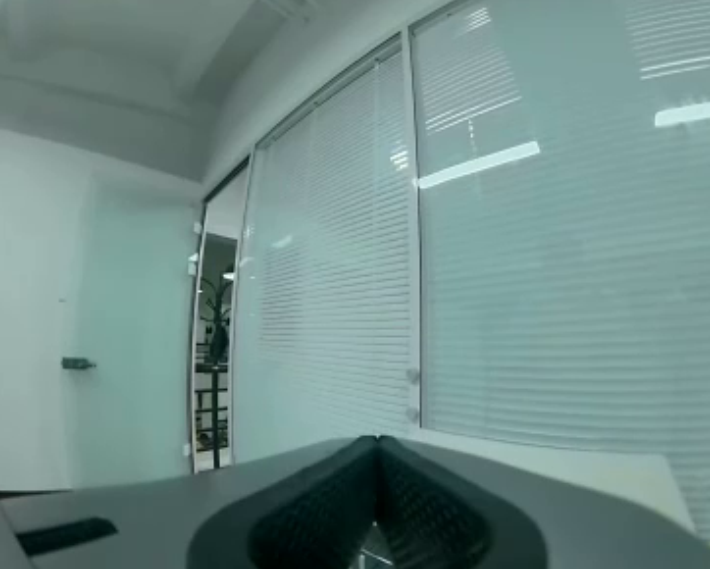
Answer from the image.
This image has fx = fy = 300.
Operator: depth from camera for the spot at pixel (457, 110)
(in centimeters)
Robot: 70.6 cm.
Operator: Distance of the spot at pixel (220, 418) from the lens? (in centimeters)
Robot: 207.8 cm.
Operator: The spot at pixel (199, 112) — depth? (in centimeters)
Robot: 233.1 cm.
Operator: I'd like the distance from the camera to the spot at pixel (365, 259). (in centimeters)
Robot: 86.3 cm.
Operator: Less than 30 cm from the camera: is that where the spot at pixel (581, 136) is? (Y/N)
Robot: N.
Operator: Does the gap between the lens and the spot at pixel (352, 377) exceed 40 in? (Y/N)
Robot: N.
